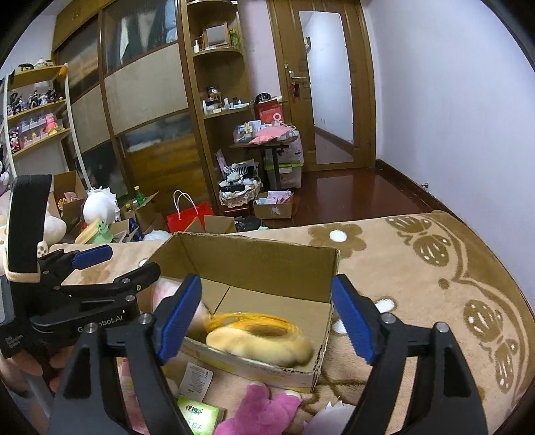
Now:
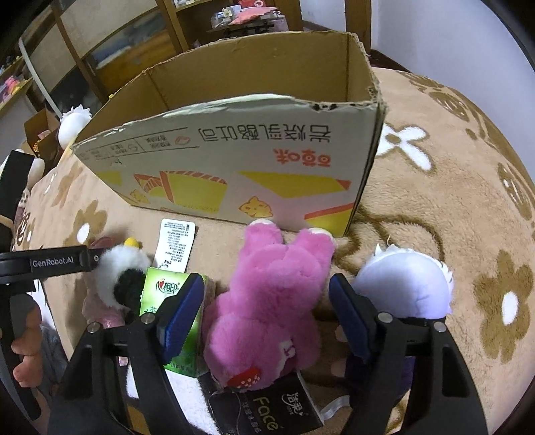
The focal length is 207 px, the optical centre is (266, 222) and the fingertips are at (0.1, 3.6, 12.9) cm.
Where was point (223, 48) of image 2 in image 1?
[241, 243]
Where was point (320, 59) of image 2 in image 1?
[313, 264]
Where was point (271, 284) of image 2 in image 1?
[257, 422]
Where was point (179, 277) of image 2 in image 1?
[201, 406]
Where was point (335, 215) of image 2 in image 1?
[301, 388]
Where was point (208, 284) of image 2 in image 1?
[218, 411]
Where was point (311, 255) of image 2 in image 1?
[283, 409]
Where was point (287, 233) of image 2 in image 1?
[274, 388]
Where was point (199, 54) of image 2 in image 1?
[221, 240]
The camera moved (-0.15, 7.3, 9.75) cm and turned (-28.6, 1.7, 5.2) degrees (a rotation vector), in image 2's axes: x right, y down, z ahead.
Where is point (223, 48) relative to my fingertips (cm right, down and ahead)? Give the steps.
Same point in image 1: (241, 243)
Lens distortion: too large to triangulate
Estimated depth ~ 14.6 cm
Right of the camera ~ -4.2 cm
Down from the camera ~ -17.1 cm
Offset = (right, down, depth) - fingertips = (-4.2, -17.1, 14.6) - (0.1, 3.6, 12.9) = (-4.3, -20.7, 1.7) cm
Between the fingers? no
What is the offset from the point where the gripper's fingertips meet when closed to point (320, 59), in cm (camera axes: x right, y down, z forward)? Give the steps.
Same point in image 1: (313, 264)
Lens distortion: too large to triangulate
Estimated depth ~ 13.9 cm
Right of the camera ~ 4.8 cm
Down from the camera ~ -14.8 cm
Offset = (right, down, depth) - fingertips = (4.8, -14.8, 13.9) - (0.1, 3.6, 12.9) = (4.7, -18.4, 1.0) cm
Between the fingers? no
